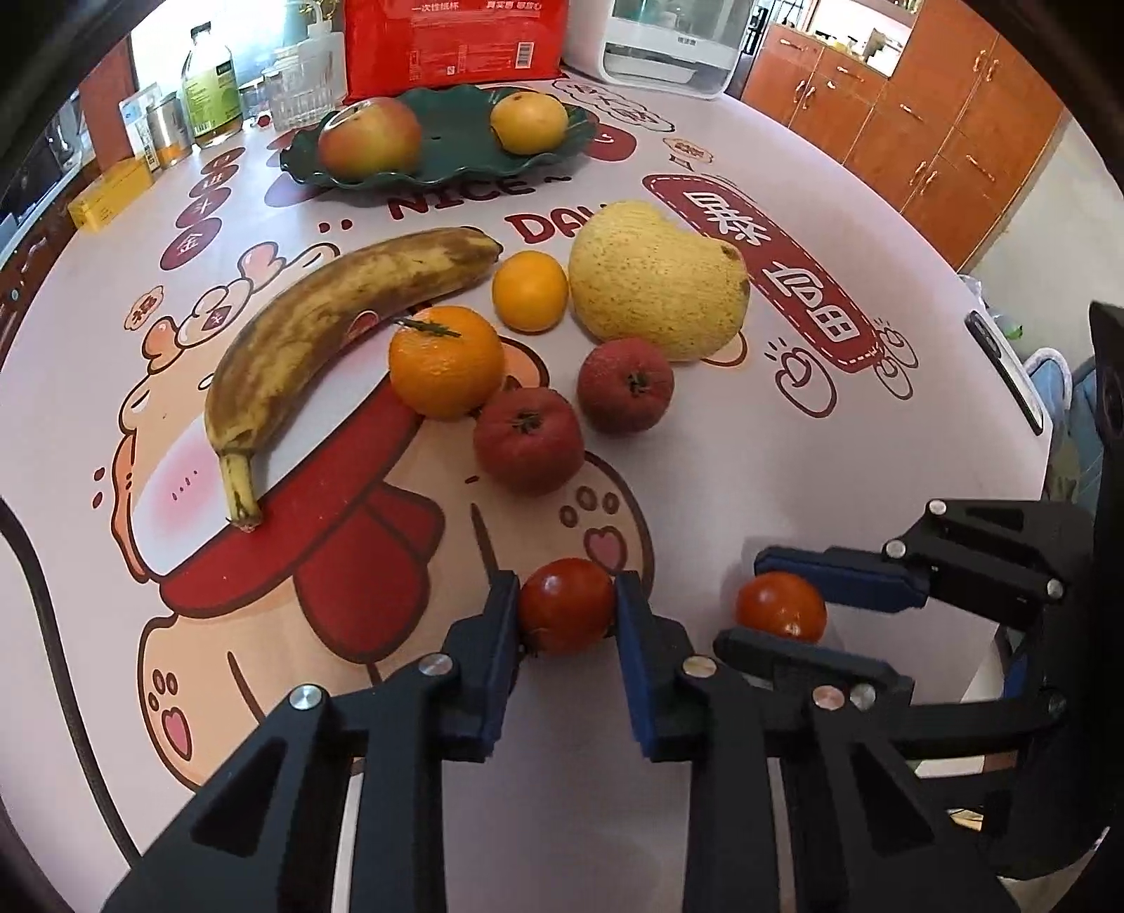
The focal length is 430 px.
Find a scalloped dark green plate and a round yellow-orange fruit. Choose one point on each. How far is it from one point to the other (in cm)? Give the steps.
Scalloped dark green plate: pixel (458, 147), depth: about 24.4 cm
Round yellow-orange fruit: pixel (442, 375), depth: about 12.9 cm
Gap in the image plane: about 21.4 cm
Depth gap = 24.4 - 12.9 = 11.5 cm
Total distance = sqrt(gap in the image plane^2 + depth gap^2) = sqrt(21.4^2 + 11.5^2) = 24.3 cm
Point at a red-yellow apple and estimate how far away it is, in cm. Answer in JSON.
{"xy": [369, 138], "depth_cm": 17.2}
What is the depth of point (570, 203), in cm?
23.1
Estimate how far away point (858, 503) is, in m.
0.17
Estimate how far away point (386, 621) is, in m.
0.12
